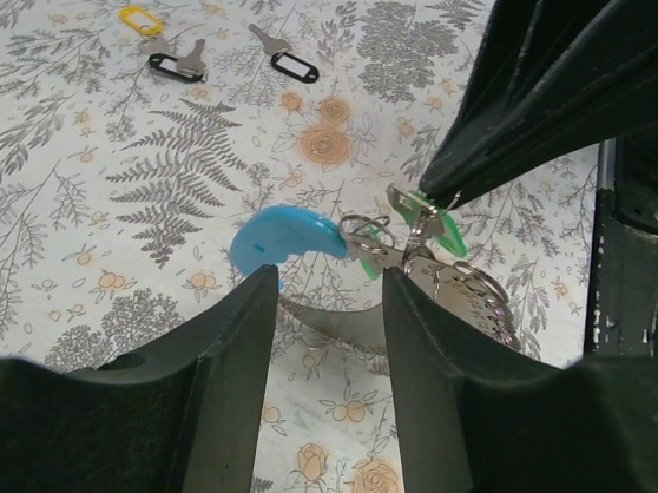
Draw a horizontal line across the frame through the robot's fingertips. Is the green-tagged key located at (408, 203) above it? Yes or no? Yes
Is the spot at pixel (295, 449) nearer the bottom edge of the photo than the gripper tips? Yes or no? Yes
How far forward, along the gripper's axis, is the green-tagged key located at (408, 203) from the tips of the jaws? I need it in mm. 24 millimetres
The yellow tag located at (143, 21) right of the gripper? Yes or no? No
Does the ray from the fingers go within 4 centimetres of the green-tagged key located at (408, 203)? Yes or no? Yes
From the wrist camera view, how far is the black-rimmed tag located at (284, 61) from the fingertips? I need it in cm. 32.4 centimetres
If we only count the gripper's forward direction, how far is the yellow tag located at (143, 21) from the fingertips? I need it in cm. 33.7 centimetres
